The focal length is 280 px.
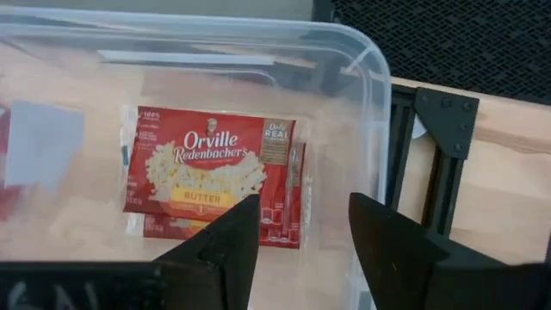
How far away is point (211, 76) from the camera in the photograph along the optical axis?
288mm

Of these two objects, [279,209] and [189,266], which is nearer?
[189,266]

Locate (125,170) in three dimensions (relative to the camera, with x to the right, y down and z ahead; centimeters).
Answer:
(-16.0, 1.3, 29.2)

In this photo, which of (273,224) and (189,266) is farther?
(273,224)

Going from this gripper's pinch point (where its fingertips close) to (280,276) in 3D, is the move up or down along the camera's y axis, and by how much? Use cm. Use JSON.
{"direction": "down", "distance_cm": 10.4}

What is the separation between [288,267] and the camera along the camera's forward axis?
0.28 metres

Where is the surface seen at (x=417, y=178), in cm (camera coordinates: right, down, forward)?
(13.9, 2.1, 27.4)

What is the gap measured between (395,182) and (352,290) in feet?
0.39

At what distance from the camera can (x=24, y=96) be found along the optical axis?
0.30 m

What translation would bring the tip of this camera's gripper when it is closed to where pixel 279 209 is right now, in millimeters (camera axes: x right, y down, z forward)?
(-8, 32, 164)

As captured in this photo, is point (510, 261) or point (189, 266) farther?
point (510, 261)

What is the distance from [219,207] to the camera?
0.27 metres

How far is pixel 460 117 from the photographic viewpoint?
0.838 ft

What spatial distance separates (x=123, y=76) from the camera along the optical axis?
293 mm

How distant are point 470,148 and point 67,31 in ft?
1.38

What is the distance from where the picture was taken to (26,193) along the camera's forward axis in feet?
0.97

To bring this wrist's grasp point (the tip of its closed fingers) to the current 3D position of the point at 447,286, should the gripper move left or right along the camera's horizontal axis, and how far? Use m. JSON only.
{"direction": "right", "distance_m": 0.023}

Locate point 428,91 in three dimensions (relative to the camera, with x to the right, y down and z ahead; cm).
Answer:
(14.0, -6.1, 25.6)

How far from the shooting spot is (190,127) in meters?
0.28

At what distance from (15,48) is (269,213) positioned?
12.81 inches

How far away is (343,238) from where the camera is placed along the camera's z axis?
0.28m

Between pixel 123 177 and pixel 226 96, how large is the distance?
0.456 feet

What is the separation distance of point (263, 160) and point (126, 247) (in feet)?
0.57

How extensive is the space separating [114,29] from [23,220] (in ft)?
0.74

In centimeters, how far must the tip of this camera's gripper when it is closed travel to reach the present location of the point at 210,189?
17.5
